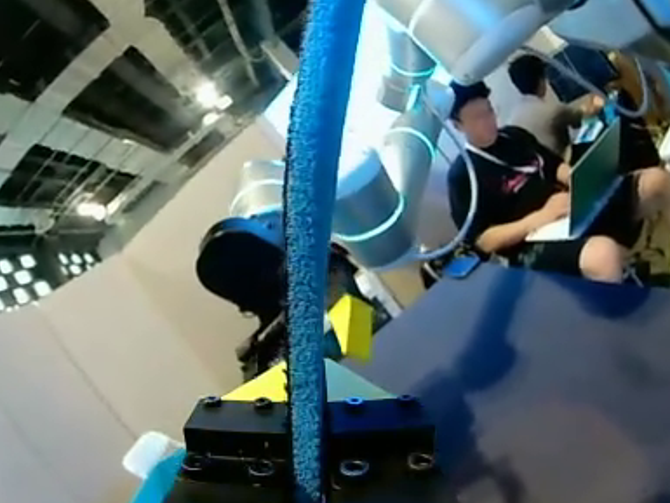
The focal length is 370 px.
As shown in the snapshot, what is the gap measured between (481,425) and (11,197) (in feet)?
25.646

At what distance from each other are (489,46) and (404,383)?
609 millimetres

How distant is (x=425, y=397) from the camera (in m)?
0.607

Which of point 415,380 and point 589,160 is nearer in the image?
point 415,380

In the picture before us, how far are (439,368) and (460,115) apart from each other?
981mm

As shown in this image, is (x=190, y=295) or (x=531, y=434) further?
(x=190, y=295)

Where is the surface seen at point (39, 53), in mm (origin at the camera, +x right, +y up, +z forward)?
(-4046, 2651, 3265)

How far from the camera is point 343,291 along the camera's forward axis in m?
0.250

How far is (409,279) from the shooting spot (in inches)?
87.69

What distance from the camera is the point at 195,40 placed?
5491 mm

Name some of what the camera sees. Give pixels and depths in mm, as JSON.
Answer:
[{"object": "insole", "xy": [321, 108], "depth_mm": 54}]

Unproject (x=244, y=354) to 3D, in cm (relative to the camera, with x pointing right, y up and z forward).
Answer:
(-7.7, -9.0, 30.4)

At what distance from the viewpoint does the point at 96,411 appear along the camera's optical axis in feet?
5.915

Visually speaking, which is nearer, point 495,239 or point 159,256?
point 495,239

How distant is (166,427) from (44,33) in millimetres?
4981

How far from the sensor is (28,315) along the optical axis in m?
1.762

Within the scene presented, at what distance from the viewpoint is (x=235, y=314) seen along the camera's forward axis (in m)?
2.451

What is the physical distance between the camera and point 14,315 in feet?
5.387
